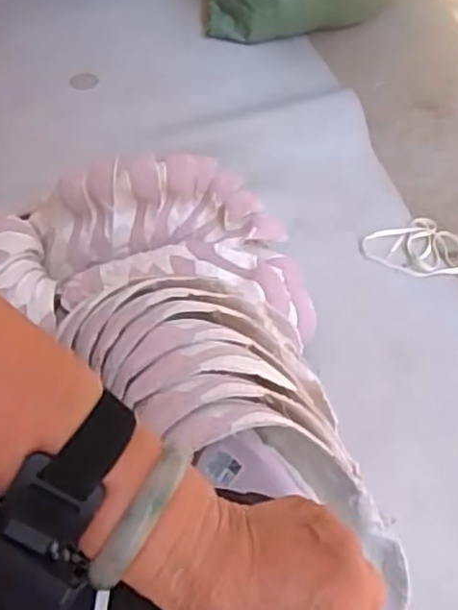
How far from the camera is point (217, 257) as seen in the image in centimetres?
80.0

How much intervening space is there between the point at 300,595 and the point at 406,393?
57.0 centimetres

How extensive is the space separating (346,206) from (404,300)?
0.564ft

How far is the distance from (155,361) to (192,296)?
8.0 cm

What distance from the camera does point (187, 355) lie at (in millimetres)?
575

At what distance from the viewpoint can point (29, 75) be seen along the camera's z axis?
1.244m

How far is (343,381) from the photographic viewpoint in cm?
87.3

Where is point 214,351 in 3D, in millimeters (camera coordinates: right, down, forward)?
(-11, 33, 574)

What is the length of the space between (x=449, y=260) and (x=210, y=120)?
0.461 metres

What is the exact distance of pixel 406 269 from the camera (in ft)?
3.100

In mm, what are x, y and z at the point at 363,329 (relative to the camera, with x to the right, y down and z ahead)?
(178, 27, 904)

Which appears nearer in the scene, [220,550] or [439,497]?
[220,550]

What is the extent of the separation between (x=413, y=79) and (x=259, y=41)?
11.82 inches

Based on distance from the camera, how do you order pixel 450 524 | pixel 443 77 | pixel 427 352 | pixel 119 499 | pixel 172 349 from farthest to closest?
pixel 443 77 → pixel 427 352 → pixel 450 524 → pixel 172 349 → pixel 119 499

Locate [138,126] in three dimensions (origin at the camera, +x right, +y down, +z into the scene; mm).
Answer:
(-157, -313, 1145)

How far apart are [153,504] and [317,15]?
43.92 inches

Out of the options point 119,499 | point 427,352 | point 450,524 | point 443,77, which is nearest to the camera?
point 119,499

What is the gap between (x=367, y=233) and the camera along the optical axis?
3.200 feet

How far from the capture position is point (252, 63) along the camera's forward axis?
121.0 centimetres

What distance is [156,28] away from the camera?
1.262 m

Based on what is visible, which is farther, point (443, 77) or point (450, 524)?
point (443, 77)

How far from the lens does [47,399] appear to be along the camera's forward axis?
0.298m
